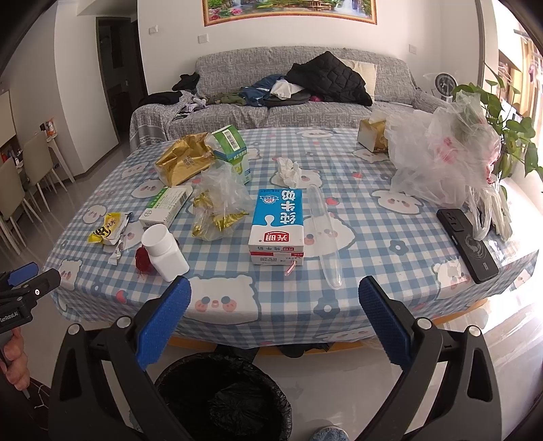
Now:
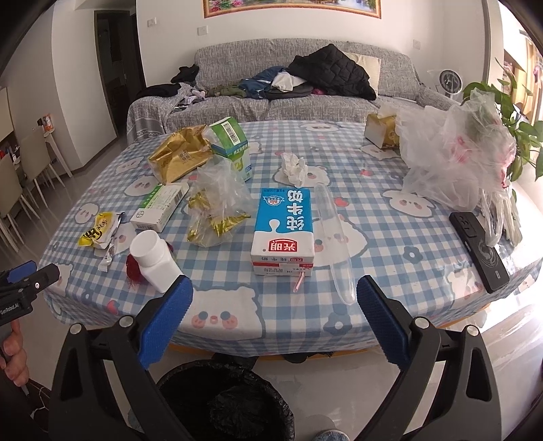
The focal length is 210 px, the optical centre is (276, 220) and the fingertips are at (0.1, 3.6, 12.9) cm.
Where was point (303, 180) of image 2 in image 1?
[297, 182]
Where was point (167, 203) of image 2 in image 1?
[173, 203]
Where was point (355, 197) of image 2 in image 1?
[345, 197]
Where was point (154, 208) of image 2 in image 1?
[161, 207]
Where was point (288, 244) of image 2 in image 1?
[280, 236]
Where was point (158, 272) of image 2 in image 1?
[166, 261]
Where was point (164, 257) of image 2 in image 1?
[171, 248]
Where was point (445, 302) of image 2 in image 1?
[431, 290]
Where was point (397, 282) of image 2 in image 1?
[383, 271]
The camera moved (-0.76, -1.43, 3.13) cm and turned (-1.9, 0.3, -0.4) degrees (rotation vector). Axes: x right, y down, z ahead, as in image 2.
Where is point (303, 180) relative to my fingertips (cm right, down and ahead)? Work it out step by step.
In image 1: (297, 182)
Lens distortion: small
Corrected for the turn = (297, 182) rotated by (1.9, -0.3, 0.4) degrees = (296, 175)
Parallax in x = 296 - 303 = -7 px, too small to triangulate
Depth ≈ 34.0 cm
Right of the camera ≈ 4.4 cm
Down from the camera ≈ -6.7 cm
From the fingertips = (right, down, depth) - fingertips = (4.4, -6.7, 34.0) - (0.1, 3.6, 12.9) = (4.3, -10.3, 21.1) cm
Between the fingers? no
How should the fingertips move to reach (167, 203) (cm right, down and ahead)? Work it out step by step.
In image 1: (173, 203)
Lens distortion: too large to triangulate
Depth ≈ 29.8 cm
Right of the camera ≈ -17.3 cm
Down from the camera ≈ -2.8 cm
From the fingertips = (right, down, depth) - fingertips = (-17.3, -2.8, 29.8) - (0.1, 3.6, 12.9) = (-17.4, -6.4, 16.9) cm
Between the fingers? no
